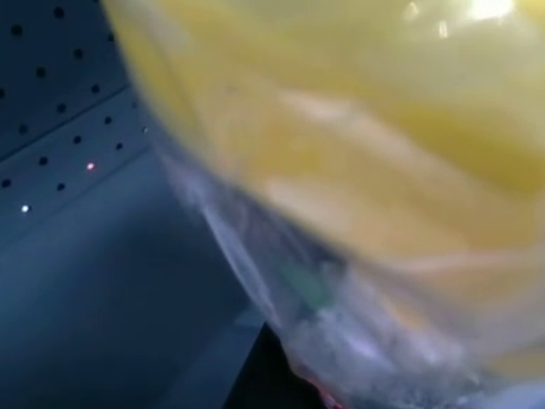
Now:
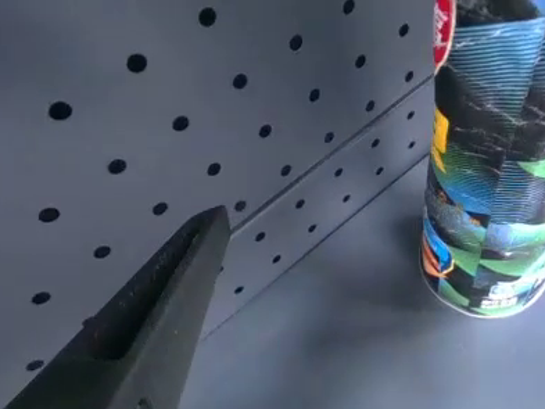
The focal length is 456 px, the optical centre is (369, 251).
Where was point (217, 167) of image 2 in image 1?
[1, 92]
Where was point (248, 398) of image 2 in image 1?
[39, 283]
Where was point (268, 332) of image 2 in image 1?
[55, 239]
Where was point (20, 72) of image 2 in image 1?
out of view
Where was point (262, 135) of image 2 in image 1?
[38, 75]
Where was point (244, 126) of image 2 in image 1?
[23, 65]
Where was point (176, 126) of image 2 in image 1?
out of view
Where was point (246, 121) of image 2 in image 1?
[24, 61]
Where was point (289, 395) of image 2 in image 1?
[75, 277]
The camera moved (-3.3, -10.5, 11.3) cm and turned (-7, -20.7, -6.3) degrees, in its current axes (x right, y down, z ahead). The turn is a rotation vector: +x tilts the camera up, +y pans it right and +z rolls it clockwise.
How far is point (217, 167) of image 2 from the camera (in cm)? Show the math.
Match in image 1: (1, 92)
Lens distortion: small
Without the rotation = (1, 92) rotated by (7, 20.7, 6.3) degrees = (227, 36)
Disparity in y = 36 − 167 = -131 px
Pixels from centre = 36 − 251 = -215 px
Depth = (focal length × move down − pixels from centre × move ahead) ÷ disparity = (456 × (-10.5) − (-215) × 11.3) ÷ (-131) = (-4788 − (-2429.5)) ÷ (-131) = -2358.5 ÷ (-131) = 18.0 cm
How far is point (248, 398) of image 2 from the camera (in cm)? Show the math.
Match in image 1: (39, 283)
Lens distortion: small
Without the rotation = (39, 283) rotated by (7, 20.7, 6.3) degrees = (246, 204)
Disparity in y = 204 − 398 = -194 px
Pixels from centre = 204 − 251 = -47 px
Depth = (focal length × move down − pixels from centre × move ahead) ÷ disparity = (456 × (-10.5) − (-47) × 11.3) ÷ (-194) = (-4788 − (-531.1)) ÷ (-194) = -4256.9 ÷ (-194) = 21.9 cm
